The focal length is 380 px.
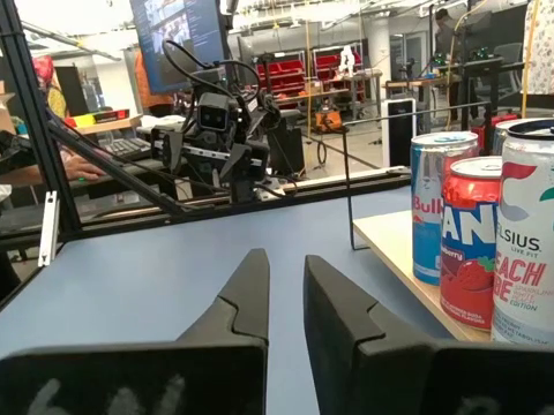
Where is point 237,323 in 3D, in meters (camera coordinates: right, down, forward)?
(-0.007, 0.020, 0.065)

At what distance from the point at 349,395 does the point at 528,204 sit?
0.183m

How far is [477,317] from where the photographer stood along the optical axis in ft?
0.918

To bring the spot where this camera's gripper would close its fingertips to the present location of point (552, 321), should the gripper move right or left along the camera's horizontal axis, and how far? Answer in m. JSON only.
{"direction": "right", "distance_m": 0.143}

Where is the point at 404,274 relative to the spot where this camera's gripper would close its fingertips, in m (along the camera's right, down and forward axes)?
(0.124, 0.048, 0.274)

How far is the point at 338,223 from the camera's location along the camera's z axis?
69.9 cm

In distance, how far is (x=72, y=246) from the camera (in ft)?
2.403

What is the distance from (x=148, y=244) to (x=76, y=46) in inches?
159.66

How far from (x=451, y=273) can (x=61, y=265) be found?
0.622 meters

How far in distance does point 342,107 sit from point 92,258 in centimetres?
409.4

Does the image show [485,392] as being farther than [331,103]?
No

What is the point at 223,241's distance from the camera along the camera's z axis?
672mm

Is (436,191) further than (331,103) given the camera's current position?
No

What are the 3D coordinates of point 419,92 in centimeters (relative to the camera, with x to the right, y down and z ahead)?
(143.5, -116.2, 389.9)

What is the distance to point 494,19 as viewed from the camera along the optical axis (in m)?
3.202

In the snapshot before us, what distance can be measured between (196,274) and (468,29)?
3.686 m

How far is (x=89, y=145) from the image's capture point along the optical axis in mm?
706

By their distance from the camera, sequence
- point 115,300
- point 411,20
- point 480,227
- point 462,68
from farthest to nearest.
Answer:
point 411,20 > point 462,68 > point 115,300 > point 480,227

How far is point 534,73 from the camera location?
11.626ft

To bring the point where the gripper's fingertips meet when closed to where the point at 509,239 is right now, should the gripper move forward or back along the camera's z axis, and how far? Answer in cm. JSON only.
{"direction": "forward", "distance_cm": 11.1}

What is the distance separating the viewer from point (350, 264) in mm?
533

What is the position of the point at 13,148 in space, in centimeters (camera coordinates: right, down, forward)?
(-49.3, -11.1, 66.6)

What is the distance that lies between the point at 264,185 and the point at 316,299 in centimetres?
76.2

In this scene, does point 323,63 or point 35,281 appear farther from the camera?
point 323,63

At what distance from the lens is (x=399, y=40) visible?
438.5 cm

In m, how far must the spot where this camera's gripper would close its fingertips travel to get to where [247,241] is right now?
0.555

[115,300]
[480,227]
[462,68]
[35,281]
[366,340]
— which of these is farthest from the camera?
[462,68]
